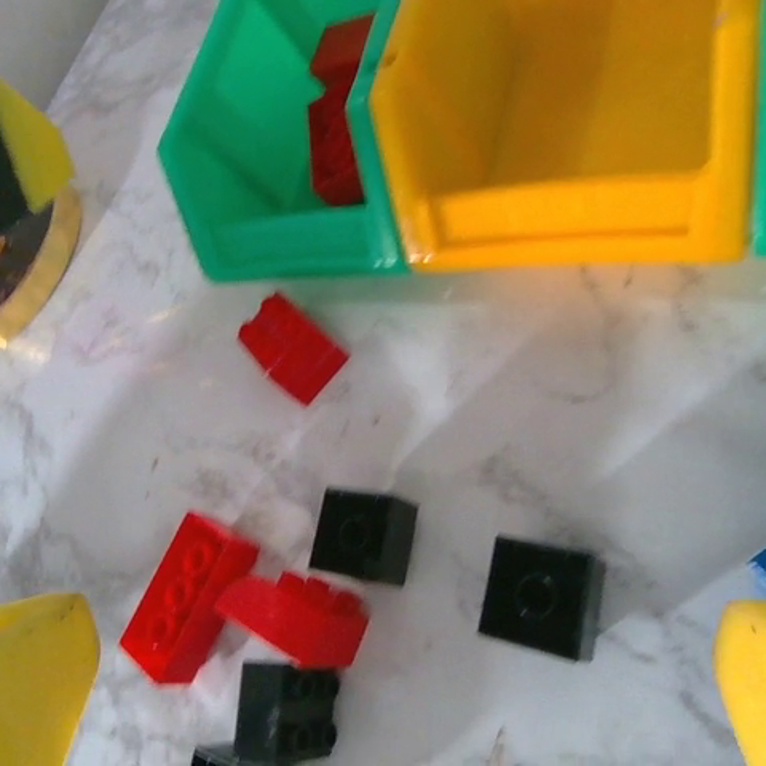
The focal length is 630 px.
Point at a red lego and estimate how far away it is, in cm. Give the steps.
Location: (169, 637)
Edge pixels: (150, 675), (225, 529)
Size in the image = √((225 − 150)² + (675 − 529)²) = 164 px
Actual size ≈ 6.5 cm
Distance = focal length × actual size ÷ size in the image = 630 × 6.5 ÷ 164 = 25.0 cm
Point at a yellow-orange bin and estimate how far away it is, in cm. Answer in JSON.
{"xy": [556, 131], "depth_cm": 27.3}
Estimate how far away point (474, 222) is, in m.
0.23
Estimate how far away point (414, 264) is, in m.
0.25
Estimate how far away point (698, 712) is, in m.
0.18
